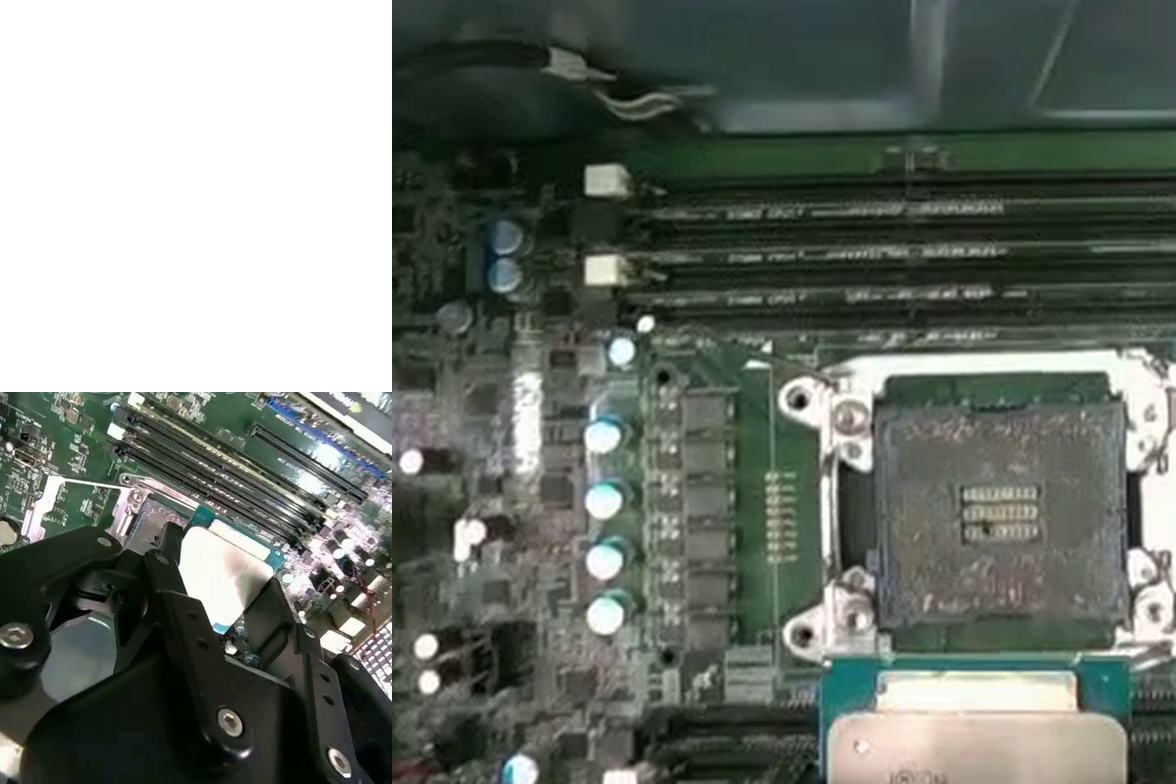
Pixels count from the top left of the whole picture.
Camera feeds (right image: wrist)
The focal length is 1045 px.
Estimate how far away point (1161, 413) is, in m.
0.258
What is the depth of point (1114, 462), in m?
0.258
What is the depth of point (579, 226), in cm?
26.0
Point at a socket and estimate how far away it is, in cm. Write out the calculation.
Location: (1004, 517)
Edge pixels: (878, 517), (1124, 513)
Apparent size = √((1124 − 878)² + (517 − 513)²) = 246 px
Real size ≈ 6.1 cm
Depth = focal length × real size / apparent size = 1045 × 6.1 / 246 = 25.9 cm
